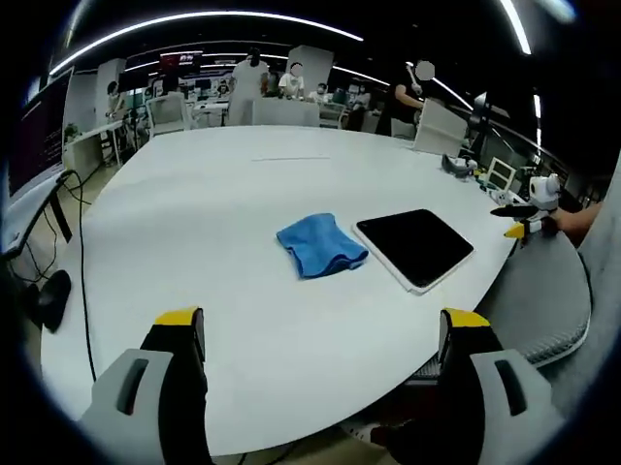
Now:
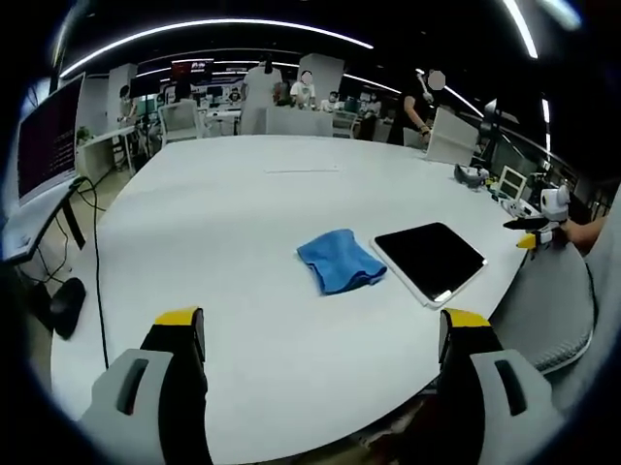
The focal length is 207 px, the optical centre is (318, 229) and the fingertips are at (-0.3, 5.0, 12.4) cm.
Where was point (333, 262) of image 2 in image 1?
[313, 246]
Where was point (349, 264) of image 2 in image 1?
[329, 248]
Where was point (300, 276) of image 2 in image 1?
[279, 261]
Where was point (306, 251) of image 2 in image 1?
[285, 235]
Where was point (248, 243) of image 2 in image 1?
[230, 230]
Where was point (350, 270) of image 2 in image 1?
[330, 254]
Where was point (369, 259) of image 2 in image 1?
[350, 243]
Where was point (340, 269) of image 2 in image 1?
[319, 253]
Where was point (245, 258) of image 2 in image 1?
[226, 244]
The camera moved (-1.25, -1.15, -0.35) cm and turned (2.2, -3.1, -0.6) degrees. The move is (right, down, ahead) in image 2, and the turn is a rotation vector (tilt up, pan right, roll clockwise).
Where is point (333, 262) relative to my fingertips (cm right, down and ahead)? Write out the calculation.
Same point in image 1: (313, 246)
Lens distortion: small
Corrected for the turn = (313, 246) rotated by (-2.2, 3.1, 0.6) degrees = (324, 254)
Parallax in x = 324 − 333 = -9 px, too small to triangulate
Depth by eye ≈ 28.2 cm
Right of the camera = (x − centre x) × depth ÷ focal length = (333 − 318) × 28.2 ÷ 207 = 2.0 cm
Down from the camera = (y − centre y) × depth ÷ focal length = (262 − 229) × 28.2 ÷ 207 = 4.5 cm
From the fingertips = (right, down, depth) − fingertips = (2.0, 4.5, 28.2) − (-0.3, 5.0, 12.4) = (2.3, -0.5, 15.8) cm
Would closing now pinch that exact spot? no
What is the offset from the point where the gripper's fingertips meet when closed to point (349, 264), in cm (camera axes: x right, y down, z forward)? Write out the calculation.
Same point in image 1: (329, 248)
Lens distortion: small
Corrected for the turn = (329, 248) rotated by (-2.2, 3.1, 0.6) degrees = (340, 256)
Parallax in x = 340 − 349 = -9 px, too small to triangulate
Depth by eye ≈ 27.3 cm
Right of the camera ≈ 4.2 cm
Down from the camera ≈ 4.8 cm
From the fingertips = (right, down, depth) − fingertips = (4.2, 4.8, 27.3) − (-0.3, 5.0, 12.4) = (4.5, -0.2, 14.9) cm
Would closing now pinch that exact spot? no
